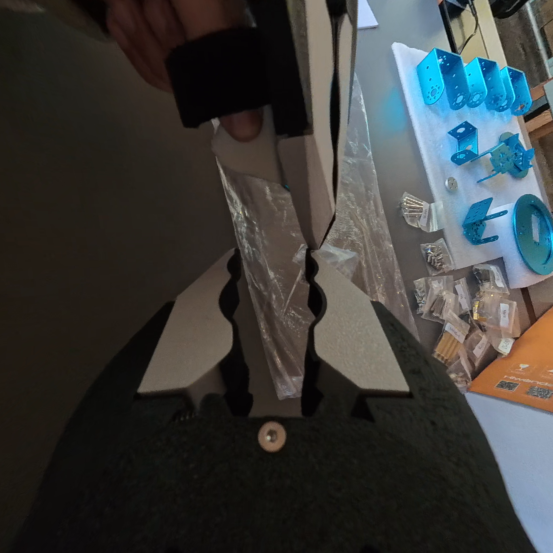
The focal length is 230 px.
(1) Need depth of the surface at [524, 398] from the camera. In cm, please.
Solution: Approximately 22 centimeters.
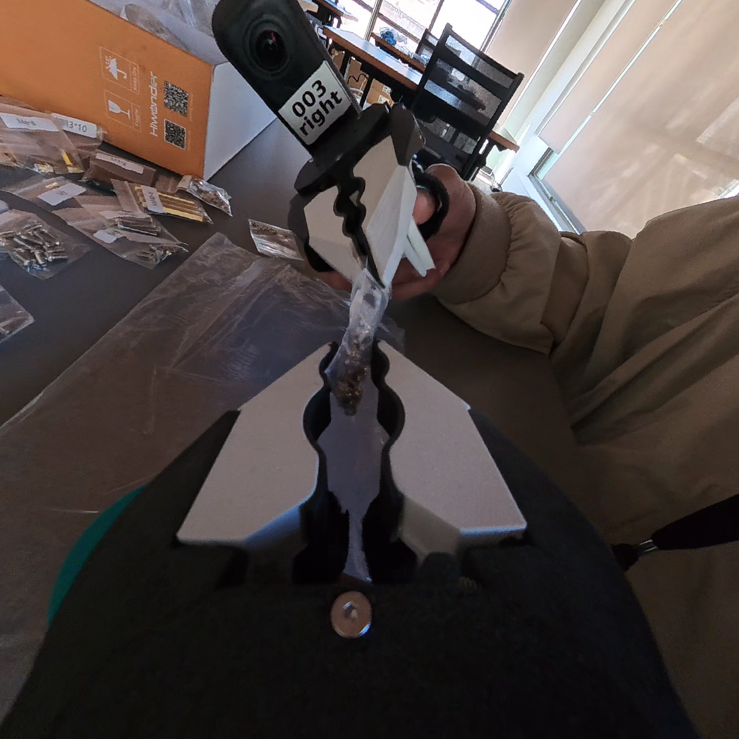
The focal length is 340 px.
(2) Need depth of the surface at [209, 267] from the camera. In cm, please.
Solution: Approximately 24 centimeters.
